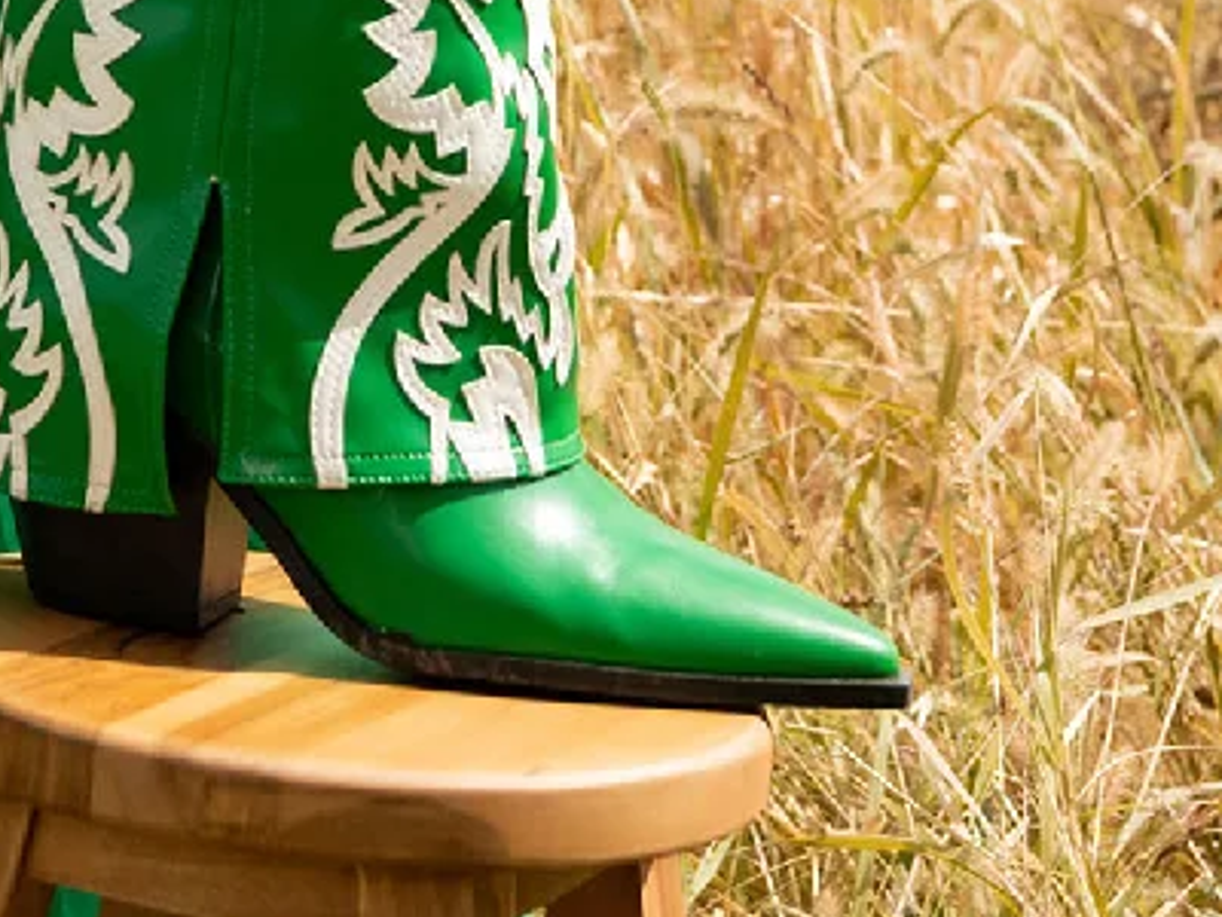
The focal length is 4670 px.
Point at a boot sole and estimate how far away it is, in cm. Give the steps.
Location: (551, 673)
Opposite edges: (227, 496), (899, 710)
Span in the image = sqrt((899 - 227)**2 + (710 - 496)**2) = 705 px
True span ~ 19.4 cm
Distance from the camera = focal length * true span / span in the image = 4670 * 19.4 / 705 = 128.5 cm
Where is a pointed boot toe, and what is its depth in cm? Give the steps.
Location: (566, 597)
Opposite edges: (242, 505), (902, 670)
Span in the image = sqrt((902 - 242)**2 + (670 - 505)**2) = 680 px
True span ~ 18.7 cm
Distance from the camera = focal length * true span / span in the image = 4670 * 18.7 / 680 = 128.4 cm
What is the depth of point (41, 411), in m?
1.32
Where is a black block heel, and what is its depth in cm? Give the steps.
Location: (139, 557)
Opposite edges: (22, 563), (242, 554)
Span in the image = sqrt((242 - 22)**2 + (563 - 554)**2) = 220 px
True span ~ 6.3 cm
Distance from the camera = focal length * true span / span in the image = 4670 * 6.3 / 220 = 133.7 cm
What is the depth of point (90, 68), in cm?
131.4
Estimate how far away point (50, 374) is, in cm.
131.4
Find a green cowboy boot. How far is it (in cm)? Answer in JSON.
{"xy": [316, 178], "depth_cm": 128.9}
